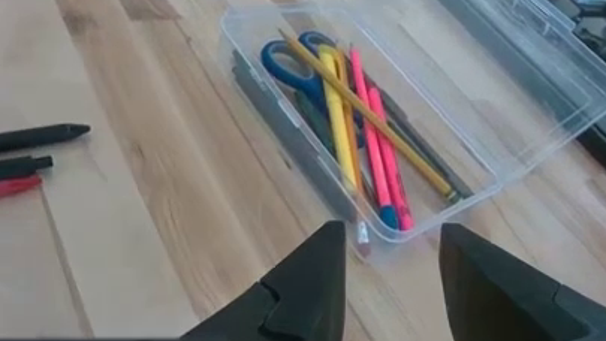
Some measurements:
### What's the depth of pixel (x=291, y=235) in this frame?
~29.1 cm

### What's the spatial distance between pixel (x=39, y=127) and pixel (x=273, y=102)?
~13.6 cm

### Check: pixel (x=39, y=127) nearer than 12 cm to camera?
nope

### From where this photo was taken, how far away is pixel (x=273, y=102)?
~32.9 cm

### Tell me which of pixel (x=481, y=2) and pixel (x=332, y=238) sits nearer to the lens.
pixel (x=332, y=238)

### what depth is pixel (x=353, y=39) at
~45.0 cm

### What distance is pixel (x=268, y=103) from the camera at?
~34.3 cm

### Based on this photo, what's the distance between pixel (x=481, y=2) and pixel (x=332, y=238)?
~39.9 cm

